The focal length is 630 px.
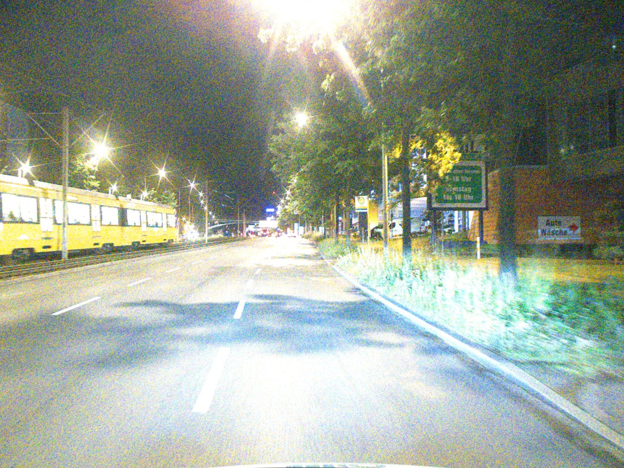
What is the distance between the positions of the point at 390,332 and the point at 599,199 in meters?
37.6

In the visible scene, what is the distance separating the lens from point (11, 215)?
26805 millimetres

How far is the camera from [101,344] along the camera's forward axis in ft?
28.1

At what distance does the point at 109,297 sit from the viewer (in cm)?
1427

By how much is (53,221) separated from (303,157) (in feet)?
47.6

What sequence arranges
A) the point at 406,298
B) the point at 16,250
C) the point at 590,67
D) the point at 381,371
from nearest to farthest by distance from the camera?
the point at 381,371
the point at 590,67
the point at 406,298
the point at 16,250

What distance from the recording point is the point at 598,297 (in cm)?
1011

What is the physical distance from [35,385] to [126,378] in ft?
2.89

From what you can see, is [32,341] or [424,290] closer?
[32,341]

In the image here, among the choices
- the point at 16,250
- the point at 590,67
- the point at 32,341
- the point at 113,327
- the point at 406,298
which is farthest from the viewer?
the point at 16,250

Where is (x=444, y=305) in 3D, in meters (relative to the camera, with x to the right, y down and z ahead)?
(2.28, 1.19, 10.92)

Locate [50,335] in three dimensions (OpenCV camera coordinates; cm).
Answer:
(-380, 141, 909)

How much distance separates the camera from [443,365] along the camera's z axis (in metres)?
7.56

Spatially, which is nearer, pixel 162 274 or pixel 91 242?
pixel 162 274

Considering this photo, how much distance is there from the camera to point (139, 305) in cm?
1289

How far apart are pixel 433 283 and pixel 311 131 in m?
28.5

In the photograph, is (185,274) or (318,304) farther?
(185,274)

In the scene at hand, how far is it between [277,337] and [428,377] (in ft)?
10.2

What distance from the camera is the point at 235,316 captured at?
11.5 m

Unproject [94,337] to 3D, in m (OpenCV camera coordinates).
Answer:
(-3.13, 1.42, 9.06)

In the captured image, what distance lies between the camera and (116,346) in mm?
8458

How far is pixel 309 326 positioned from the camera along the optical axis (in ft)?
34.4

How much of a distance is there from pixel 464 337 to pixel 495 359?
1.41 m
